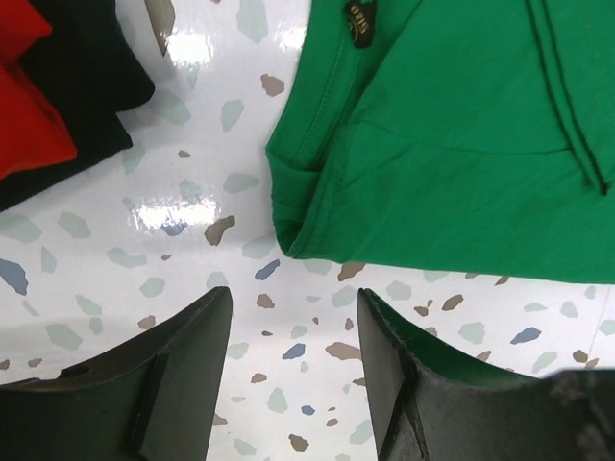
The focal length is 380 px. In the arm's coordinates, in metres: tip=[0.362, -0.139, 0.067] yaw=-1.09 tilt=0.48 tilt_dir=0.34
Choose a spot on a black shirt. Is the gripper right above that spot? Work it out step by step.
Black shirt: pixel (87, 86)
Spot straight below the gripper: (290, 259)
Gap right in the picture ≈ -0.068 m
Gap up in the picture ≈ 0.077 m
Picture right, in the arm's axes = (cos(yaw), sin(yaw)) = (cos(-1.09), sin(-1.09)) = (0.462, -0.887)
Picture up, in the arm's axes = (-sin(yaw), cos(yaw)) = (0.887, 0.462)
Move = gap right × picture right + gap up × picture up = -0.068 × (0.462, -0.887) + 0.077 × (0.887, 0.462) = (0.037, 0.096) m
New position = tip + move = (0.362, -0.139) + (0.037, 0.096) = (0.399, -0.043) m
Length of the move = √(0.037² + 0.096²) = 0.103 m
Lined up (within 0.02 m)? 0.103 ≥ 0.02, so no
